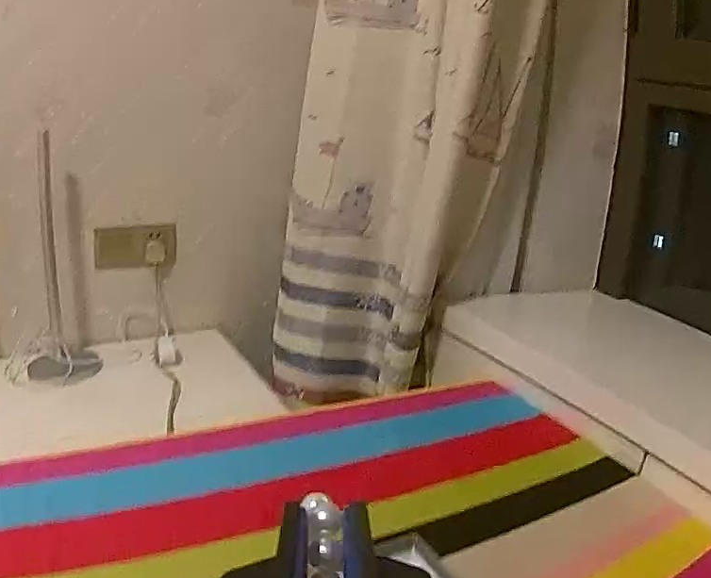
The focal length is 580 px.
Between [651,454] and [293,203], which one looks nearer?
[651,454]

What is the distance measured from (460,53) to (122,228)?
759 millimetres

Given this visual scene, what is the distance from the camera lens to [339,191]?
987mm

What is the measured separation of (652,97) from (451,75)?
461 millimetres

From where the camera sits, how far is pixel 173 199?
116.3 centimetres

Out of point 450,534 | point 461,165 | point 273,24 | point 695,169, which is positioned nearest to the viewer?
point 450,534

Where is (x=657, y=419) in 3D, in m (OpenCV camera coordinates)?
(0.326, 0.128, 0.553)

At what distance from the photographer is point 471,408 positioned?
69.6cm

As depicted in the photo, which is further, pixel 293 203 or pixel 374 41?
pixel 293 203

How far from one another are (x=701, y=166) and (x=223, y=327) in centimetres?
105.0

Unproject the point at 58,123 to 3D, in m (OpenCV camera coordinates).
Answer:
(-0.569, -0.343, 1.005)

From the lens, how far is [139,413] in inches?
34.88

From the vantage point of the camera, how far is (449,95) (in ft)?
2.44

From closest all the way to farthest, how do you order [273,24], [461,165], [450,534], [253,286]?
[450,534], [461,165], [273,24], [253,286]

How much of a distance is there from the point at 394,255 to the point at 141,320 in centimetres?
57.8

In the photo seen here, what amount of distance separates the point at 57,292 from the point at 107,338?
0.15 metres

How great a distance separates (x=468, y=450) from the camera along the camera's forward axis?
23.52 inches

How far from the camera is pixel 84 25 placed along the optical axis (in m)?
0.97

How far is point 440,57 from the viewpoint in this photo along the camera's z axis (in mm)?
780

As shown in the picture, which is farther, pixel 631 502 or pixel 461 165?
pixel 461 165

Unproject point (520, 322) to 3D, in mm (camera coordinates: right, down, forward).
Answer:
(243, 44, 837)

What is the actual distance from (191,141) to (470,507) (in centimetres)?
93.6

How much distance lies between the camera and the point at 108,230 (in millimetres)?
1115
